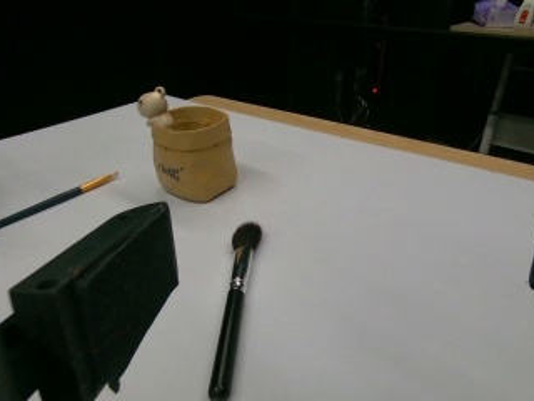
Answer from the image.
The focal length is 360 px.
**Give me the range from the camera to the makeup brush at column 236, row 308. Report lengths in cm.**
Roughly 23 centimetres

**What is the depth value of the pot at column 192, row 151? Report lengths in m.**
Roughly 0.33 metres

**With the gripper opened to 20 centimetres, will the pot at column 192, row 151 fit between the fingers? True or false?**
True

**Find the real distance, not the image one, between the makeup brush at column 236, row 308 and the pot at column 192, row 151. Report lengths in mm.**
Roughly 166 millimetres

